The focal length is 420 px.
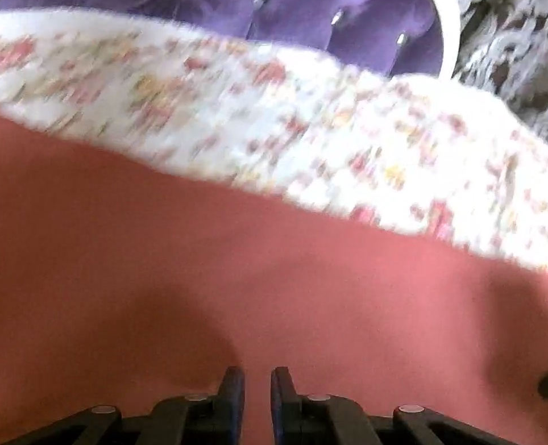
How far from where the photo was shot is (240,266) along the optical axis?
228 mm

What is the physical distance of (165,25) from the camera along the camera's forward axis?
0.417m

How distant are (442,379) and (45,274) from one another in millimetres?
226

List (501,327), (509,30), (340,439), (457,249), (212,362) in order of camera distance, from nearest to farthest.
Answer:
1. (340,439)
2. (212,362)
3. (501,327)
4. (457,249)
5. (509,30)

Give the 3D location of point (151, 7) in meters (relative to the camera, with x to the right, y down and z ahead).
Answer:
(-0.131, -0.243, 0.416)

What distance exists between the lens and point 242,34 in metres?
0.465

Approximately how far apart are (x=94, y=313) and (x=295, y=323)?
0.336 ft

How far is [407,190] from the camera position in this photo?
1.148 feet

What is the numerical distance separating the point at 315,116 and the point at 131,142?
17.9 centimetres

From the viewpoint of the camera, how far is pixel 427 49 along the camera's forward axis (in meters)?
0.556

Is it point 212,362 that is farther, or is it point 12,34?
point 12,34

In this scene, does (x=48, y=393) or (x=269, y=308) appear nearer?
(x=48, y=393)

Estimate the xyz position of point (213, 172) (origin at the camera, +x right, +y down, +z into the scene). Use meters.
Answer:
(-0.040, -0.034, 0.283)

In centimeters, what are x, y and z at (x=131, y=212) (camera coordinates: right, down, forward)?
(-7.7, -0.7, 22.2)

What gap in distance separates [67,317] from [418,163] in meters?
0.332

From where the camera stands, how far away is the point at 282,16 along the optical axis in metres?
0.467

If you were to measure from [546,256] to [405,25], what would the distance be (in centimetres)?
34.4

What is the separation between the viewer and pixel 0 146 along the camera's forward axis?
0.704 ft

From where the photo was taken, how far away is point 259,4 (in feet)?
1.475

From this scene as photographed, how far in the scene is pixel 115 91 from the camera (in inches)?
12.29

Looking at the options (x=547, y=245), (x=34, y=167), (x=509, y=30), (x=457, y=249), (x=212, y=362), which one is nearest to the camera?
(x=212, y=362)

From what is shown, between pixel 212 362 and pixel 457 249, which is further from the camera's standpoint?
pixel 457 249

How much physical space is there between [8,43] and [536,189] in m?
0.618
